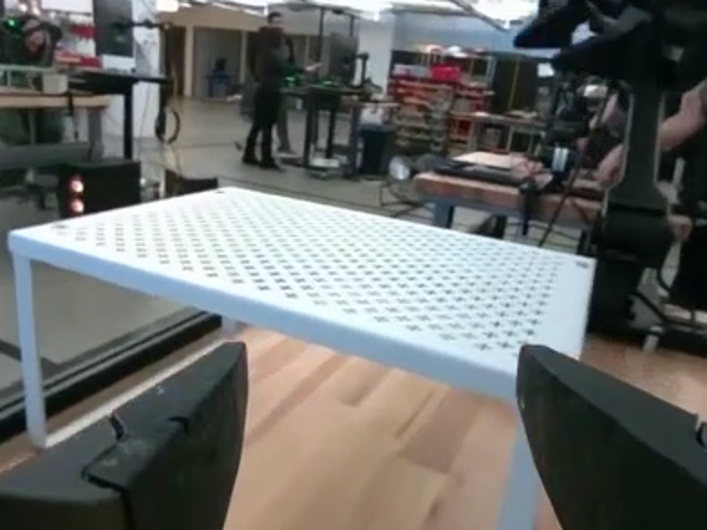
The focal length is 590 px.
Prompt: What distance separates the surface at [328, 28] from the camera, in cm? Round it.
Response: 423

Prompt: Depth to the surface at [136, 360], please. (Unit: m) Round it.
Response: 0.53

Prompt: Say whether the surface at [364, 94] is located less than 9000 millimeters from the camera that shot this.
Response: yes

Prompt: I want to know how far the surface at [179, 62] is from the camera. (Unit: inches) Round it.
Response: 178

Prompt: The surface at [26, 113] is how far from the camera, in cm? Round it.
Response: 334

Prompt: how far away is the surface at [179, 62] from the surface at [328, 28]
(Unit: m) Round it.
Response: 1.21

